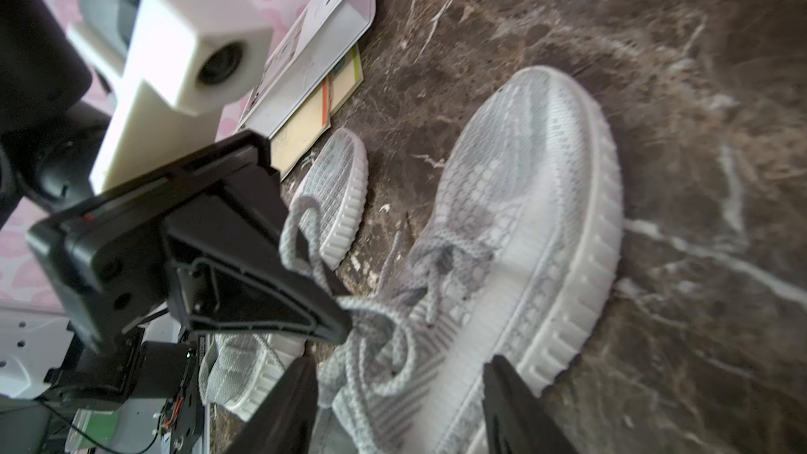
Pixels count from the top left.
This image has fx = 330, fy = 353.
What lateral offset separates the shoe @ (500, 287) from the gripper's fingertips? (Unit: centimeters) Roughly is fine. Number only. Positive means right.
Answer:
+4
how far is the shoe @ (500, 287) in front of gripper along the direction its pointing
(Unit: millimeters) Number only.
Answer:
46
